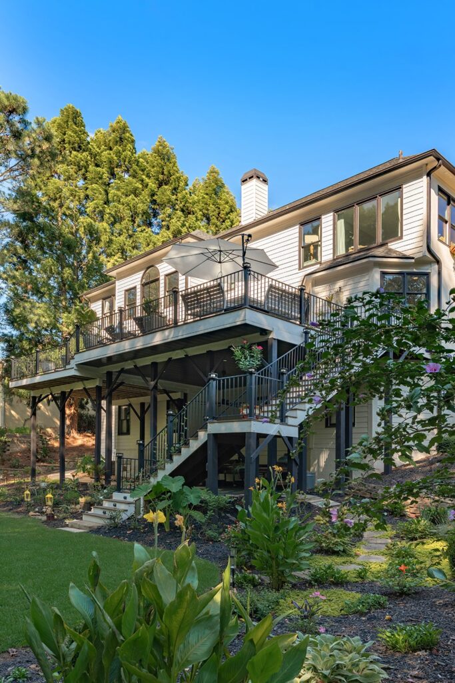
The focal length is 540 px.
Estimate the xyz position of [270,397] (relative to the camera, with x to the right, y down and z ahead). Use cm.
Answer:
(93, 119, 1162)

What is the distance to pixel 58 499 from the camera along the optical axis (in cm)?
1531

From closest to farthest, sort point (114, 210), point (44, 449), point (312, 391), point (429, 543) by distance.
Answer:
1. point (312, 391)
2. point (429, 543)
3. point (44, 449)
4. point (114, 210)

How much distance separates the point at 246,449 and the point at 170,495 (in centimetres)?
173

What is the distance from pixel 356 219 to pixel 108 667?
51.2ft

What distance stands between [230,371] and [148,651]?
1563 centimetres

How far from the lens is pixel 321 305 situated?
15773 millimetres

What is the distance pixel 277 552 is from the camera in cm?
621

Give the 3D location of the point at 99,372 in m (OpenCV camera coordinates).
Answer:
(-4.38, 1.06, 18.55)

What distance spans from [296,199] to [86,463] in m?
11.6

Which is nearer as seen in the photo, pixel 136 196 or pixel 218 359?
pixel 218 359

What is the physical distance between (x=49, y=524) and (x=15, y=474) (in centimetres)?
1014

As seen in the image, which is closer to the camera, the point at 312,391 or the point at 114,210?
the point at 312,391

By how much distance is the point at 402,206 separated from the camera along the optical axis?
1532 centimetres

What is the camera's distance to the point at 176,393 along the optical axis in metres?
20.4

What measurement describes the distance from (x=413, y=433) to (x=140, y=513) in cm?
1022

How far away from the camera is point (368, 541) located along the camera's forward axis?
9.65 meters

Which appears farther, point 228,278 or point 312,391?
point 228,278

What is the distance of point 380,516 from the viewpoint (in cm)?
263

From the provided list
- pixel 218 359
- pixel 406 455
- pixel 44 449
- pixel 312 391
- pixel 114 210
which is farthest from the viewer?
pixel 114 210

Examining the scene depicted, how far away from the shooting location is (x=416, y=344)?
9.23 ft

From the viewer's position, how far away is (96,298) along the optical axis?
2552 cm

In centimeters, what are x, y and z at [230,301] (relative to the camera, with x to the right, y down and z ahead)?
(7, -107, 1462)
